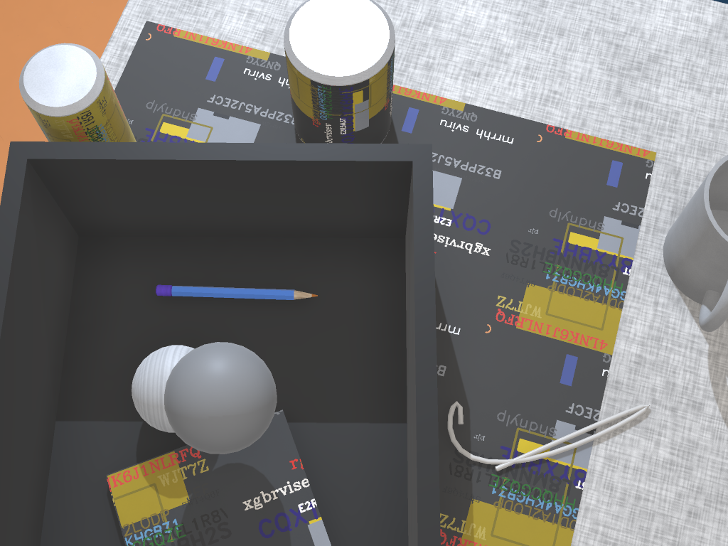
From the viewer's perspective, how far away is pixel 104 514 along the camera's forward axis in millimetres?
639

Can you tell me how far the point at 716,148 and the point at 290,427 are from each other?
38.0 cm

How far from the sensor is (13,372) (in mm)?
583

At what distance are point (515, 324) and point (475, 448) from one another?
93 mm

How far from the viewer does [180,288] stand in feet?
2.261

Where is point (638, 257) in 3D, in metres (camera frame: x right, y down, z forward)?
(0.197, -0.011, 0.709)

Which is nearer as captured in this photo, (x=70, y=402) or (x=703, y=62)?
(x=70, y=402)

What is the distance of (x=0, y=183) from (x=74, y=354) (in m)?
0.886

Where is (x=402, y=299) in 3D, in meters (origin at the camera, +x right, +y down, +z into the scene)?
(0.027, 0.019, 0.694)

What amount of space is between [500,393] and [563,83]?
0.833ft

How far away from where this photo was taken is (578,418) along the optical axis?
0.665 m

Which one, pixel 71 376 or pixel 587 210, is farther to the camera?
pixel 587 210

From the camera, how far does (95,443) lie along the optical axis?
65.6cm

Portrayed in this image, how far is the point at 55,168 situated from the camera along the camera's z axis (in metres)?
0.615

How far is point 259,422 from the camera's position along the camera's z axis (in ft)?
1.878

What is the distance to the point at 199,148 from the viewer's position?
1.987ft

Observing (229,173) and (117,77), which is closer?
(229,173)
